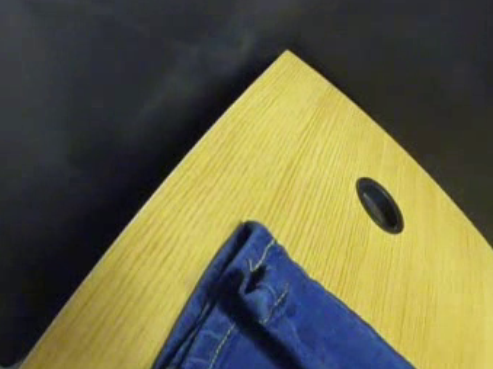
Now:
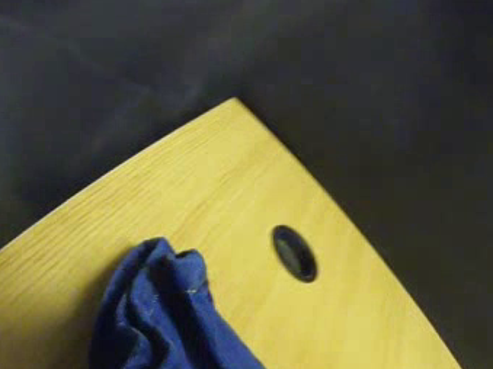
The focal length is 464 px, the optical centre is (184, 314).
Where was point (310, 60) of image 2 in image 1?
[365, 10]
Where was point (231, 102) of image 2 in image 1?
[288, 54]
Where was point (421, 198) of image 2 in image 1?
[487, 142]
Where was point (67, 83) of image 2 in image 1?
[111, 49]
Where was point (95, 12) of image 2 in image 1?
out of view
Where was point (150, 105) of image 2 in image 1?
[203, 63]
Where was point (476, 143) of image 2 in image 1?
out of view
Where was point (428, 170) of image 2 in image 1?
out of view
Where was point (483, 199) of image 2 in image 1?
out of view
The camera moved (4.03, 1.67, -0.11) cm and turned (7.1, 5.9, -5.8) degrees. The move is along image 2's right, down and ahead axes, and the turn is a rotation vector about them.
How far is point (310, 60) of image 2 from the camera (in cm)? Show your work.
Match in image 1: (365, 10)
Lens distortion: too large to triangulate
Estimated depth ≈ 37.1 cm
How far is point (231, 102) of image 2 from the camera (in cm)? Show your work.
Match in image 1: (288, 54)
Lens distortion: too large to triangulate
Estimated depth ≈ 44.9 cm
